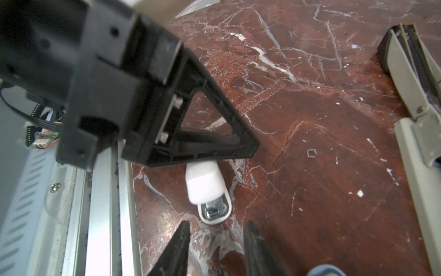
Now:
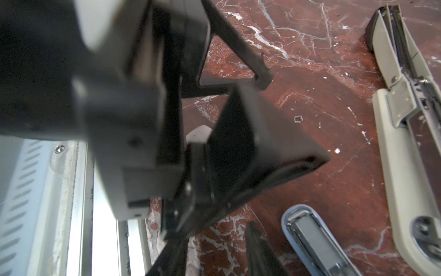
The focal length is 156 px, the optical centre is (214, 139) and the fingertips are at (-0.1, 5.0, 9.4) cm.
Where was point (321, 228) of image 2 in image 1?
out of view
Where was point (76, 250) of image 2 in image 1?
out of view
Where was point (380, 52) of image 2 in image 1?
[398, 75]
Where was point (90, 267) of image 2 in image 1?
out of view
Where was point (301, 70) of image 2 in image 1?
[310, 95]
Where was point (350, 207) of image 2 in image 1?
[384, 271]
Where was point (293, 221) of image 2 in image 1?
out of view
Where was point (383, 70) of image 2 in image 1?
[404, 96]
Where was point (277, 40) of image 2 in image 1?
[283, 62]
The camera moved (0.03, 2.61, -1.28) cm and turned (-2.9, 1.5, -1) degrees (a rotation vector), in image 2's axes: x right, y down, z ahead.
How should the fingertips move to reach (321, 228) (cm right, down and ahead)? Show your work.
In image 1: out of view, so can't triangulate
Estimated depth ≈ 10.6 cm
Right of the camera ≈ 7.3 cm
Down from the camera ≈ 5.7 cm
Offset = (right, down, depth) - fingertips = (7.3, 5.7, 10.6) - (-0.1, 5.0, 9.4) = (7.4, 0.7, 1.2) cm
Would closing now pinch that exact spot? no
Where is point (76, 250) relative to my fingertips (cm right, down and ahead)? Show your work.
In image 1: out of view, so can't triangulate
Estimated depth ≈ 12.5 cm
Right of the camera ≈ -11.2 cm
Down from the camera ≈ 8.4 cm
Offset = (right, down, depth) - fingertips = (-11.2, 8.4, 12.5) - (-0.1, 5.0, 9.4) = (-11.1, 3.4, 3.1) cm
Would closing now pinch that exact spot? no
